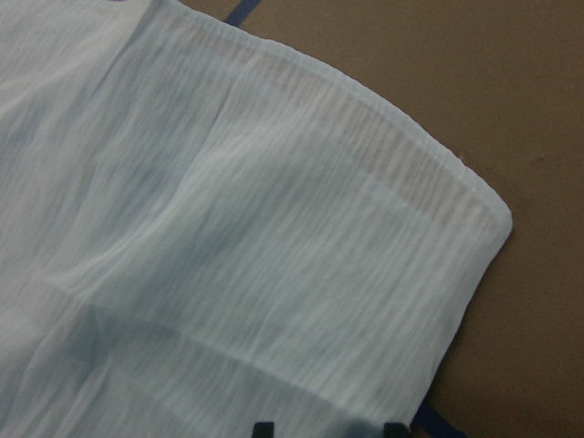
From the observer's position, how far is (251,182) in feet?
0.64

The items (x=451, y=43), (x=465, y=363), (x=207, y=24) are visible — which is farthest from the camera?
(x=207, y=24)

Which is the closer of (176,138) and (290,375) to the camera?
(290,375)

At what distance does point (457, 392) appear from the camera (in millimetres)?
156

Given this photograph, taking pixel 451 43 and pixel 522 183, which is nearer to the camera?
pixel 522 183

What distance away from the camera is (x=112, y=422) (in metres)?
0.18

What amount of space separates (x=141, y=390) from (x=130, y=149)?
0.372 ft

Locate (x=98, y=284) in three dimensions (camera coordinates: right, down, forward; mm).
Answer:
(-90, 31, 194)

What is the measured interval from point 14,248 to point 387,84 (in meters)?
0.20

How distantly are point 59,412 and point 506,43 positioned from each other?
256mm

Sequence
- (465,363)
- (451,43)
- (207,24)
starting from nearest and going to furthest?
(465,363) < (451,43) < (207,24)

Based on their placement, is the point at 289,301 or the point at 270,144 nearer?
the point at 289,301

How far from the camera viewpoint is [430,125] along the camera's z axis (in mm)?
184

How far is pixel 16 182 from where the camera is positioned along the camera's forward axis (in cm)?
22.2

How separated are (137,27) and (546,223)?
21.4 centimetres

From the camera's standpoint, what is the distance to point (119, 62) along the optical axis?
21.8cm

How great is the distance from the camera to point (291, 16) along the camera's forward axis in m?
0.22

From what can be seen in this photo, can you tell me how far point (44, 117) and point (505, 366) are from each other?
0.25 m

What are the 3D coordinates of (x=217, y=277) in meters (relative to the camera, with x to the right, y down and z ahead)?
(-0.033, 0.027, 0.186)

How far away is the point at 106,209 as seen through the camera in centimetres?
20.6

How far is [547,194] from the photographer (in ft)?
0.54

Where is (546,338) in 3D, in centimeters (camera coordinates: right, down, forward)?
(9.2, 4.4, 15.3)

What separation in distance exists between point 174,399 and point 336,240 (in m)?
0.10
